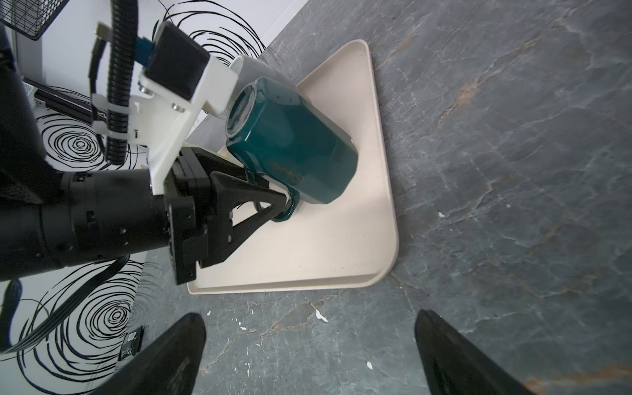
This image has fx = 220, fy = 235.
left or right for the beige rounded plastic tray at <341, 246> right
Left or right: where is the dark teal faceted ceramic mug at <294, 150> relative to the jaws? left
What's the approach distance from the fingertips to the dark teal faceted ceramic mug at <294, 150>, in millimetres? about 120 mm
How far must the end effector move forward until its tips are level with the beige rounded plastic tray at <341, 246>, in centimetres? about 10.6 cm
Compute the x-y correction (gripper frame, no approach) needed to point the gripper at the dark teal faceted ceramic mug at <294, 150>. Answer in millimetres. left: 14 mm, then up: 37 mm
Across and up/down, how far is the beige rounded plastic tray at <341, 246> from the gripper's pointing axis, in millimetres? right: 29 mm, then down: 45 mm
